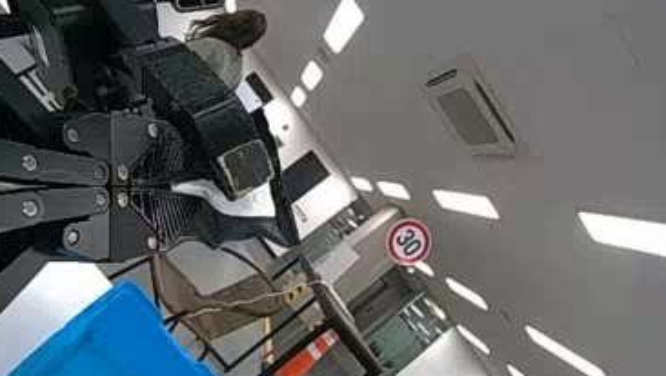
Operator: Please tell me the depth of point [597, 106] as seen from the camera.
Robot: Around 2.25 m
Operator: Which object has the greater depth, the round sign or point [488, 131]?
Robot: The round sign
